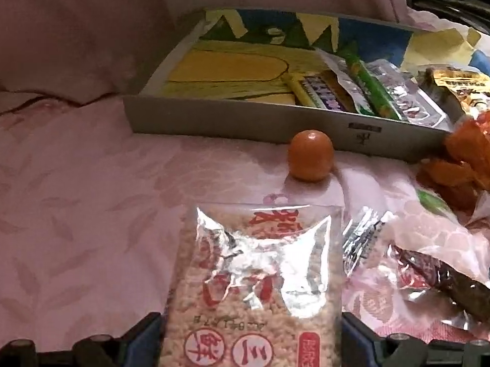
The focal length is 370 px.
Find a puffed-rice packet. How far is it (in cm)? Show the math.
Location: (252, 293)
Edge pixels: (166, 311), (340, 314)
Size in pixels = √((340 − 166)² + (314 − 311)²) = 174 px
True size ≈ 7.0 cm
Depth = focal length × true size ÷ size in pixels = 370 × 7.0 ÷ 174 = 14.9 cm
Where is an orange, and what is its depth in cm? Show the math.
Location: (310, 154)
Edge pixels: (308, 129), (313, 182)
Size in pixels = √((313 − 308)² + (182 − 129)²) = 53 px
True size ≈ 3.4 cm
Depth = focal length × true size ÷ size in pixels = 370 × 3.4 ÷ 53 = 23.7 cm
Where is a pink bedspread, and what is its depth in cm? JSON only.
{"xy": [24, 210], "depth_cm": 19.8}
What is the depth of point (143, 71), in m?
0.299
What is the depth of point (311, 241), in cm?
16.3
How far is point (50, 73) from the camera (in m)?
0.331
